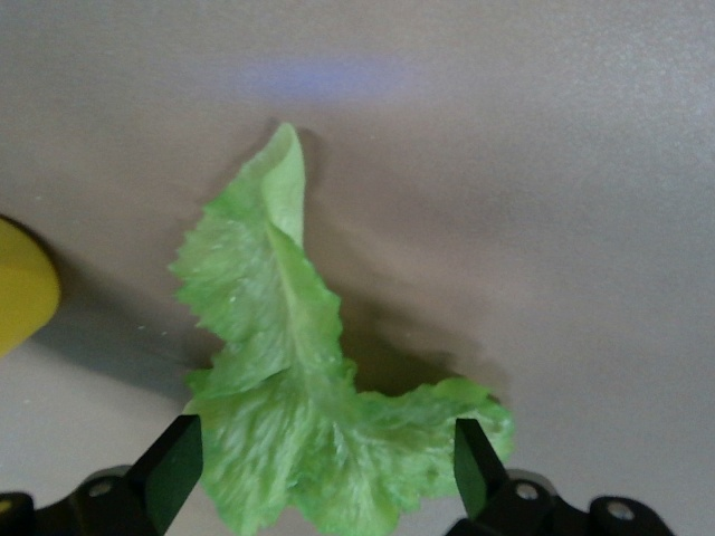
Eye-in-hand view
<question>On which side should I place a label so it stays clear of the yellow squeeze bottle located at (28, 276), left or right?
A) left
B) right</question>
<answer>B) right</answer>
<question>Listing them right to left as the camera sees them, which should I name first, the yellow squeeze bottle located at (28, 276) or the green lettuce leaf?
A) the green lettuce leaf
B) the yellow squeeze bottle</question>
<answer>A) the green lettuce leaf</answer>
